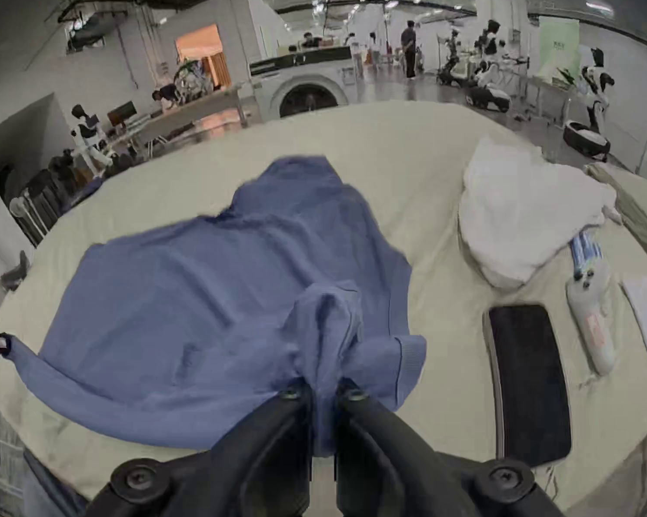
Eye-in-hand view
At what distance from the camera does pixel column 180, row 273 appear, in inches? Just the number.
13
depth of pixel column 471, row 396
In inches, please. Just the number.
7
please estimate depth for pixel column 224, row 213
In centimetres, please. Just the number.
39
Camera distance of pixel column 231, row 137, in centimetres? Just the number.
80
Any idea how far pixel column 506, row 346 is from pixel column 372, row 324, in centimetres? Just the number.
13
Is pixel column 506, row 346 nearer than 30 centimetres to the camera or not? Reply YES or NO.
YES.
